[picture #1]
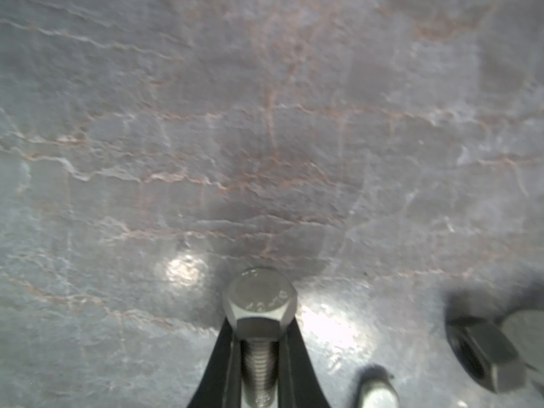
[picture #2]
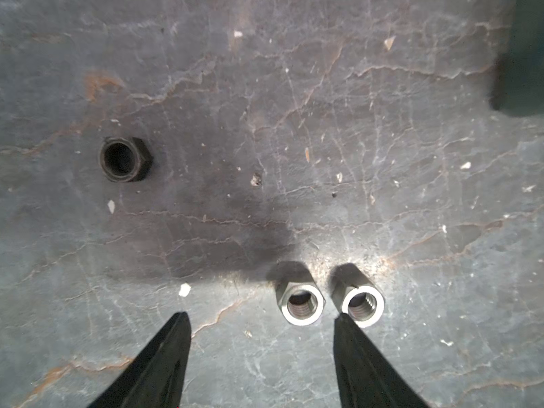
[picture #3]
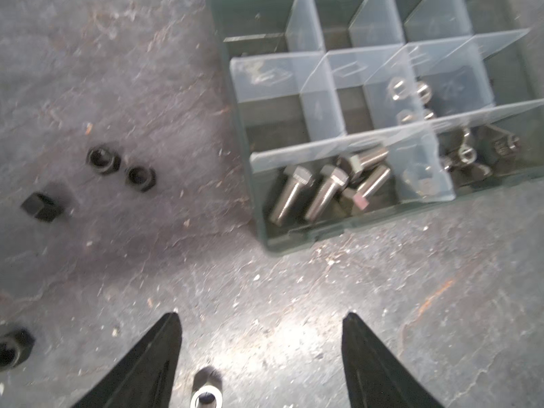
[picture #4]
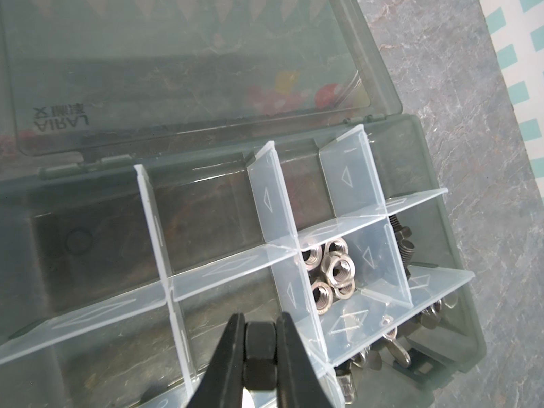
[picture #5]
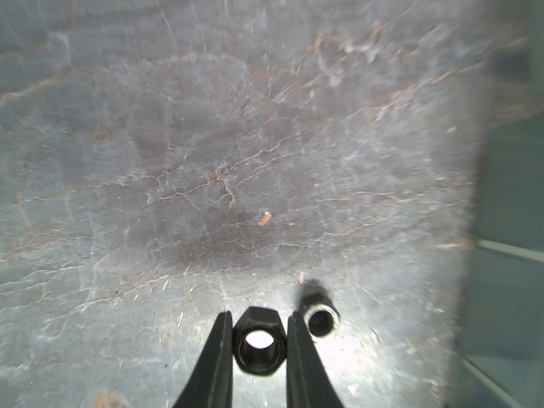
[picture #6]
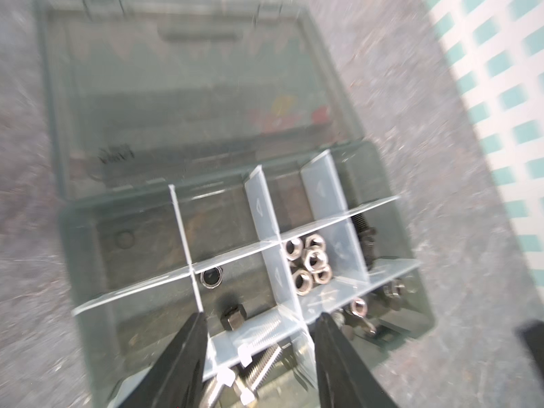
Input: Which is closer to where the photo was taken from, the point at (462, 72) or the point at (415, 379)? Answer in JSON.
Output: {"result": "point at (415, 379)"}
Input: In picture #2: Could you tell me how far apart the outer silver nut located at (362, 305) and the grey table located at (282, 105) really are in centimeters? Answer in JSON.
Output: {"result_cm": 11.6}
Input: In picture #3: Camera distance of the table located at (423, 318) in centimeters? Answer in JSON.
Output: {"result_cm": 23.7}
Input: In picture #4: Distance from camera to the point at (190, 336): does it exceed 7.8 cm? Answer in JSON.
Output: {"result": true}
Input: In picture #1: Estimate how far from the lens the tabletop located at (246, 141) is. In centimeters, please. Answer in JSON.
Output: {"result_cm": 8.4}
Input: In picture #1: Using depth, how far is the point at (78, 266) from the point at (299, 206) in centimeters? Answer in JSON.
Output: {"result_cm": 9.4}
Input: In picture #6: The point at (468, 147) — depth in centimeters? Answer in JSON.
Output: {"result_cm": 40.8}
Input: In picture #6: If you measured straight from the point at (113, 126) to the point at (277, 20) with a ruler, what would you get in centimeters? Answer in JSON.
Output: {"result_cm": 24.3}
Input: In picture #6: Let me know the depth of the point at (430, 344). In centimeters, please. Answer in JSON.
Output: {"result_cm": 30.6}
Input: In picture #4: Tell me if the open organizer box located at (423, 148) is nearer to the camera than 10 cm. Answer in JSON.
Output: {"result": false}
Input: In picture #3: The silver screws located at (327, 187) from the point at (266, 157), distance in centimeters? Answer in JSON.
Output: {"result_cm": 7.1}
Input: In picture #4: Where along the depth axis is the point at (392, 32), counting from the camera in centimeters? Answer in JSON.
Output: {"result_cm": 28.1}
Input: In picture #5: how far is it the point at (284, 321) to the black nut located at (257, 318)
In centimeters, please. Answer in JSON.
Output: {"result_cm": 5.7}
